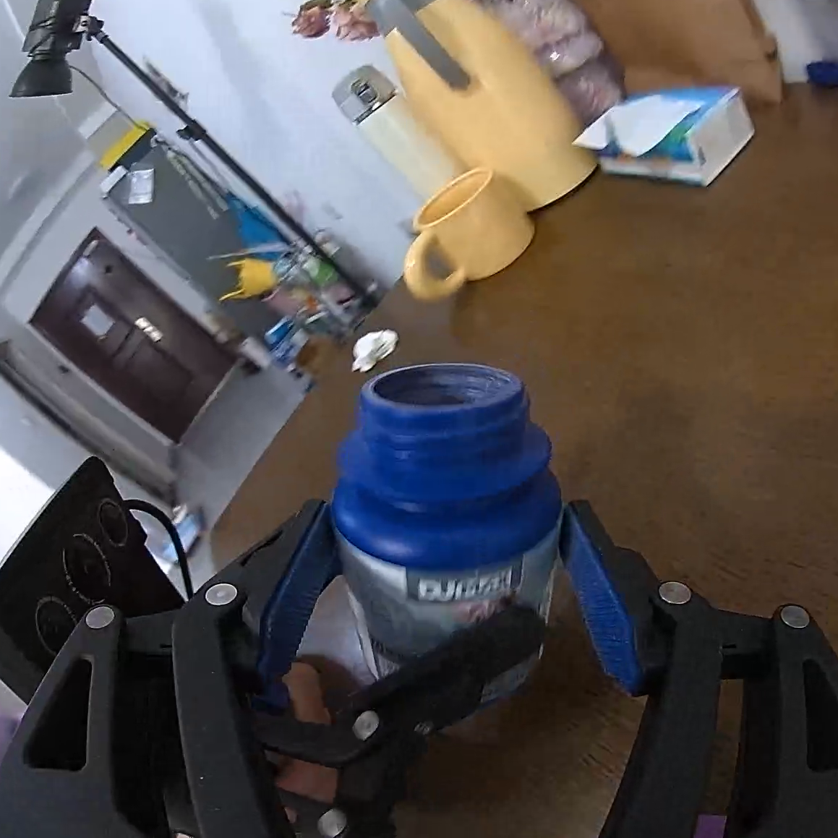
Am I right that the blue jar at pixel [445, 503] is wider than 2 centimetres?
yes
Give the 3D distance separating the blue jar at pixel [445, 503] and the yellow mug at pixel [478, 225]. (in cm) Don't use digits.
thirty-two centimetres
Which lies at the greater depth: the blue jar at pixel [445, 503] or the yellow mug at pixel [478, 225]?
the yellow mug
